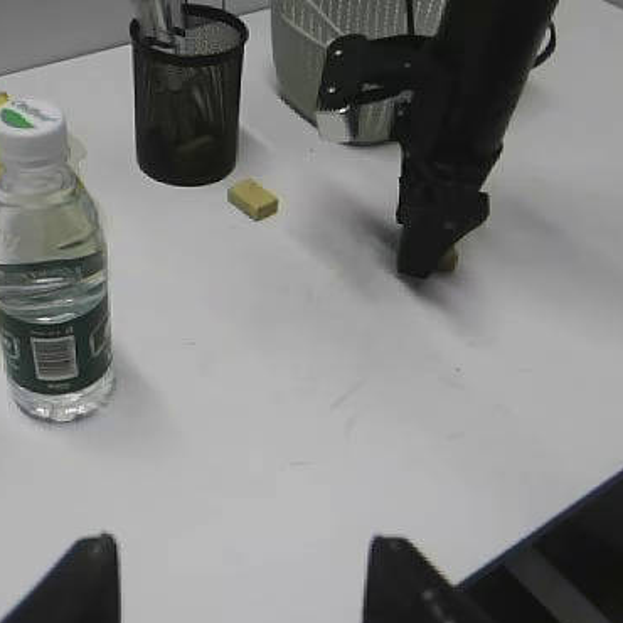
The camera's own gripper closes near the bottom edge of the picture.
### Which direction, left or right, aligns the end effector with the bottle?
left

### remaining fingertip advance to the bottle (cm)? Number only.
26.6

